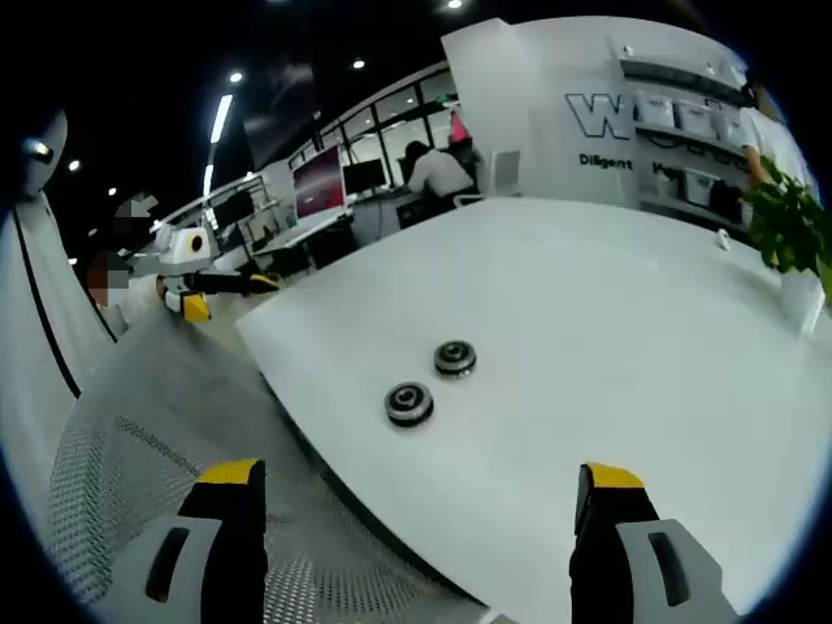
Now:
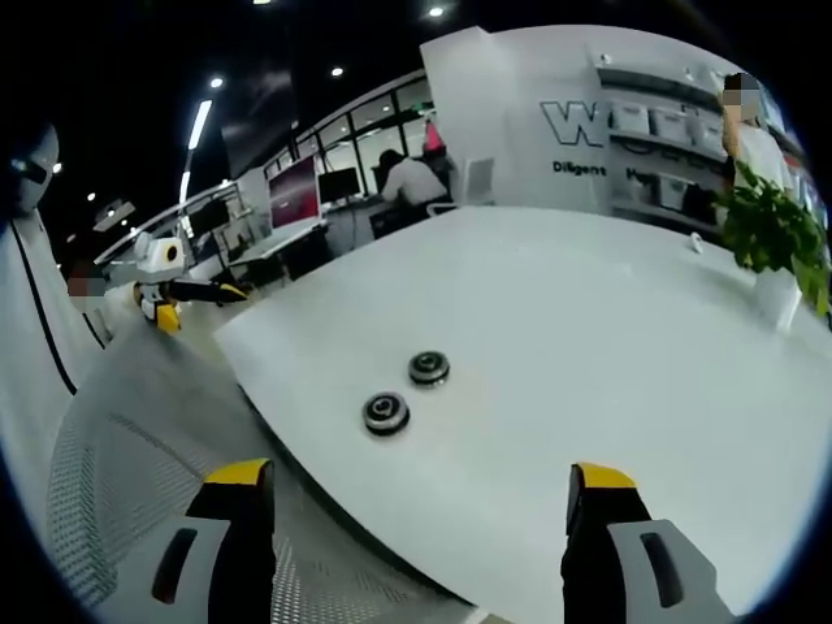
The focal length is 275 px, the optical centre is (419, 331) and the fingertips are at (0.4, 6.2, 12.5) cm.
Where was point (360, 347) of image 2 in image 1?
[385, 336]
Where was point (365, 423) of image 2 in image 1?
[388, 413]
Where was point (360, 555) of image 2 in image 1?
[375, 549]
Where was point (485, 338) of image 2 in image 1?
[512, 329]
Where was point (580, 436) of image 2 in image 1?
[600, 431]
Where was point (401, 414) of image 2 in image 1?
[424, 404]
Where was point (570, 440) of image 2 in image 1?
[590, 435]
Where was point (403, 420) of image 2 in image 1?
[427, 411]
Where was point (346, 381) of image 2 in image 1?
[370, 372]
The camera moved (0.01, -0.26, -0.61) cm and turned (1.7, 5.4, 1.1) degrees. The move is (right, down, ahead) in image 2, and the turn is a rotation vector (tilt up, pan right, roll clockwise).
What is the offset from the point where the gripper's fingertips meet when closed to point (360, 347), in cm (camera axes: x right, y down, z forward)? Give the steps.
Match in image 1: (385, 336)
Lens distortion: small
Corrected for the turn = (385, 336) rotated by (-1.7, -5.4, -1.1) degrees = (358, 345)
Parallax in x = 358 - 360 = -2 px, too small to triangulate
Depth by eye ≈ 36.3 cm
Right of the camera = (x - centre x) * depth / focal length = (360 - 419) * 36.3 / 275 = -7.8 cm
Down from the camera = (y - centre y) * depth / focal length = (347 - 331) * 36.3 / 275 = 2.1 cm
From the fingertips = (right, down, depth) - fingertips = (-7.8, 2.1, 36.3) - (0.4, 6.2, 12.5) = (-8.2, -4.1, 23.8) cm
Between the fingers? no
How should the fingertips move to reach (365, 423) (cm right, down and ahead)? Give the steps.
Match in image 1: (388, 413)
Lens distortion: small
Corrected for the turn = (388, 413) rotated by (-1.7, -5.4, -1.1) degrees = (363, 424)
Parallax in x = 363 - 365 = -2 px, too small to triangulate
Depth by eye ≈ 23.3 cm
Right of the camera ≈ -4.8 cm
Down from the camera ≈ 8.2 cm
From the fingertips = (right, down, depth) - fingertips = (-4.8, 8.2, 23.3) - (0.4, 6.2, 12.5) = (-5.2, 2.0, 10.8) cm
Between the fingers? no
